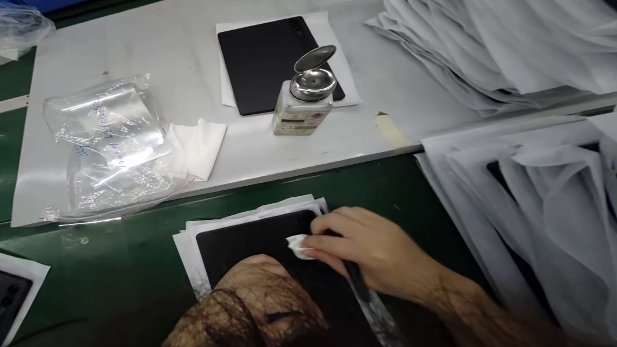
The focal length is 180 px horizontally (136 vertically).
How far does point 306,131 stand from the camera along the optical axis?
261 millimetres

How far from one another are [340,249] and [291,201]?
90mm

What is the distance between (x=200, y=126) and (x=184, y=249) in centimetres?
22.9

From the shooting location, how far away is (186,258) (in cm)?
21.1

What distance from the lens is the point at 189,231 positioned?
0.214 m

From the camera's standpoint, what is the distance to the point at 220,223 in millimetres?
230

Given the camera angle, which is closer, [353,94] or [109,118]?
[109,118]

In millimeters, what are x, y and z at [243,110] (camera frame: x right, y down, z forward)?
(-91, -125, 257)

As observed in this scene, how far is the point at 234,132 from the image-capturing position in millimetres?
250

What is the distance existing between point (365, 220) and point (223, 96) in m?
0.281

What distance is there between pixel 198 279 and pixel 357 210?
0.727 ft

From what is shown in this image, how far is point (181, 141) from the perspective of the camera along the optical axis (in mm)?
221

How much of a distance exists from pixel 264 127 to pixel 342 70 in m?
0.168

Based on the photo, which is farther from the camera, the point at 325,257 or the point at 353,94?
the point at 353,94

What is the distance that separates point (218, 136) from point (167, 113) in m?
0.103

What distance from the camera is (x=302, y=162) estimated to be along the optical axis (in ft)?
0.877

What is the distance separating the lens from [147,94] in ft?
0.712

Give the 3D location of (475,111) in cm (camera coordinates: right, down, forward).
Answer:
(20.4, -11.2, 34.6)

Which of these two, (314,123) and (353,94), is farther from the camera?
(353,94)

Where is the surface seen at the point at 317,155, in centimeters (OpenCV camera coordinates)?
(1.0, -3.3, 27.5)

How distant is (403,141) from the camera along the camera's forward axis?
12.12 inches
